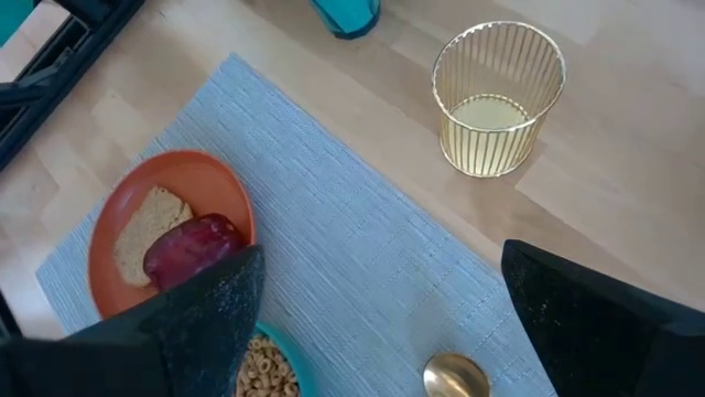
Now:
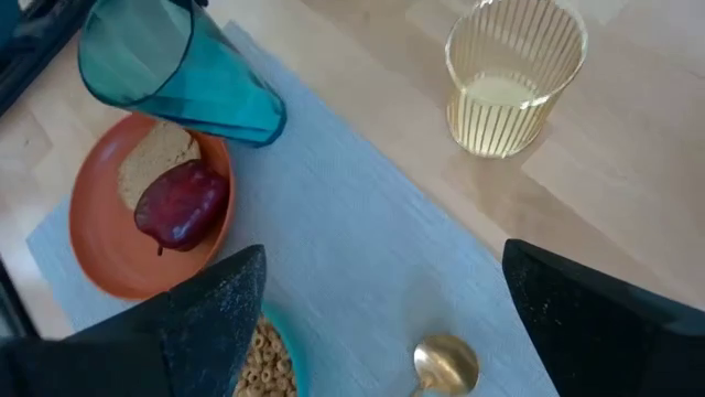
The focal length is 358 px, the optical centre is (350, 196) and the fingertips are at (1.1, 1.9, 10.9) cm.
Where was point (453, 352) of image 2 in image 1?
[462, 372]
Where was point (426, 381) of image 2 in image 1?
out of view
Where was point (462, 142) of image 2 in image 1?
[456, 164]
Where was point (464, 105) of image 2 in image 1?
[454, 129]
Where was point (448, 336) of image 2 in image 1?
[457, 356]
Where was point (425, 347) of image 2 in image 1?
[434, 368]
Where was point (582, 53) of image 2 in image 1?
[562, 76]
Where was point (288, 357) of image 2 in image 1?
[295, 380]
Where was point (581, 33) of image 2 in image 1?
[559, 57]
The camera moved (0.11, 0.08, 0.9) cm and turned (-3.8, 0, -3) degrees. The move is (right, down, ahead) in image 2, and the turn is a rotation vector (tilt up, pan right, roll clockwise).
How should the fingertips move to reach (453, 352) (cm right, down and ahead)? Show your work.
In image 1: (462, 372)
Lens distortion: small
With the camera's turn undone = (462, 372) rotated by (3.8, 0, 3) degrees = (450, 349)
Disparity in x = 450 − 453 = -3 px, too small to triangulate
Depth ≈ 26.4 cm
Right of the camera = (x − centre x) × depth / focal length = (453 − 350) × 26.4 / 358 = 7.6 cm
Down from the camera = (y − centre y) × depth / focal length = (352 − 196) × 26.4 / 358 = 11.5 cm
From the fingertips = (right, down, depth) − fingertips = (7.6, 11.5, 26.4) − (1.1, 1.9, 10.9) = (6.5, 9.6, 15.5) cm
Between the fingers? no
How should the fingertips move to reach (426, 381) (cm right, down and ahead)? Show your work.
In image 1: out of view, so can't triangulate
Depth ≈ 26.8 cm
Right of the camera = (x − centre x) × depth / focal length = (426 − 350) × 26.8 / 358 = 5.7 cm
Down from the camera = (y − centre y) × depth / focal length = (381 − 196) × 26.8 / 358 = 13.8 cm
From the fingertips = (right, down, depth) − fingertips = (5.7, 13.8, 26.8) − (1.1, 1.9, 10.9) = (4.6, 11.9, 15.9) cm
Between the fingers? no
